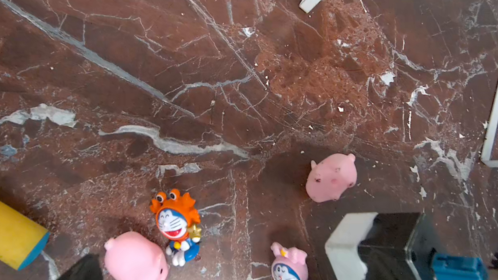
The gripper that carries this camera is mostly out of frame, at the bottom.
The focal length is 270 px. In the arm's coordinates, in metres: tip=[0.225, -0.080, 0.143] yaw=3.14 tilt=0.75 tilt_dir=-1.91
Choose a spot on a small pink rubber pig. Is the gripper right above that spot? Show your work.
Small pink rubber pig: at (136, 264)
Going straight down, the gripper lands at: (185, 226)
Error right in the image ≈ -0.033 m
Error up in the image ≈ -0.021 m
Image right, in the arm's axes = (cos(yaw), sin(yaw)) = (cos(3.14), sin(3.14)) = (-1.000, 0.002)
Image up, in the arm's axes = (-sin(yaw), cos(yaw)) = (-0.002, -1.000)
Move = error right * image right + error up * image up = -0.033 * (-1.000, 0.002) + (-0.021) * (-0.002, -1.000) = (0.033, 0.021) m
New position = tip + move = (0.225, -0.080) + (0.033, 0.021) = (0.258, -0.059) m
Distance to move = sqrt(0.033^2 + 0.021^2) = 0.039 m
Lined up (within 0.02 m)? 0.039 >= 0.02, so no
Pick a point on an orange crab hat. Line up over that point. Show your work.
Orange crab hat: at (171, 201)
Going straight down, the gripper lands at: (185, 226)
Error right in the image ≈ -0.010 m
Error up in the image ≈ 0.017 m
Image right, in the arm's axes = (cos(yaw), sin(yaw)) = (cos(3.14), sin(3.14)) = (-1.000, 0.002)
Image up, in the arm's axes = (-sin(yaw), cos(yaw)) = (-0.002, -1.000)
Move = error right * image right + error up * image up = -0.010 * (-1.000, 0.002) + 0.017 * (-0.002, -1.000) = (0.010, -0.017) m
New position = tip + move = (0.225, -0.080) + (0.010, -0.017) = (0.235, -0.097) m
Distance to move = sqrt(0.010^2 + (-0.017)^2) = 0.01972 m
Lined up already (within 0.02 m)? 0.01972 < 0.02, so yes
